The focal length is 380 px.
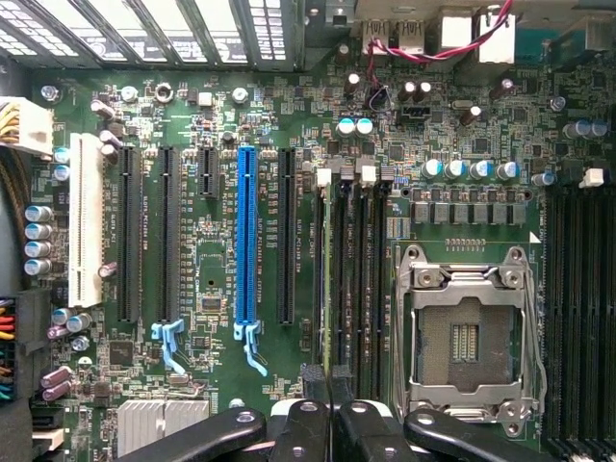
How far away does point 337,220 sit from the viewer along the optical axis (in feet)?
0.656

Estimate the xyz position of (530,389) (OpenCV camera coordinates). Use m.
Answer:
(0.120, 0.083, 0.202)

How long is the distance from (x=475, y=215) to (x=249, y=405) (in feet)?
0.515

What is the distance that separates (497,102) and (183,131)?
17.0cm

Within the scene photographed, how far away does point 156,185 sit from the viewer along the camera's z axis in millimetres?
201

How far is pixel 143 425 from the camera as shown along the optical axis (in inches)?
7.57

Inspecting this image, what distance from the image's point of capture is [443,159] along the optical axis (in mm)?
203

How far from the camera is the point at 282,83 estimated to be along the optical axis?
7.95 inches

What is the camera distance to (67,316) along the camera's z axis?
193 millimetres

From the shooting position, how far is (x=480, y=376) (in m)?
0.202

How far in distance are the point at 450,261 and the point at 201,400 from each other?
5.99 inches

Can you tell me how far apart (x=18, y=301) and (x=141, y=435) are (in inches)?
3.52

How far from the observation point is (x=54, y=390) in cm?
19.0

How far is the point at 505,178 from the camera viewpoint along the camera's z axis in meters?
0.201

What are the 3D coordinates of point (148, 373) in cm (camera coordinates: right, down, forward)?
(-8.5, 7.4, 20.1)

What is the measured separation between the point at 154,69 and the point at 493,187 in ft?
0.632

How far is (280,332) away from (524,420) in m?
0.138

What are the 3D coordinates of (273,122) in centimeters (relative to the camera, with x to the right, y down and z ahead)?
(-1.8, -6.0, 20.2)
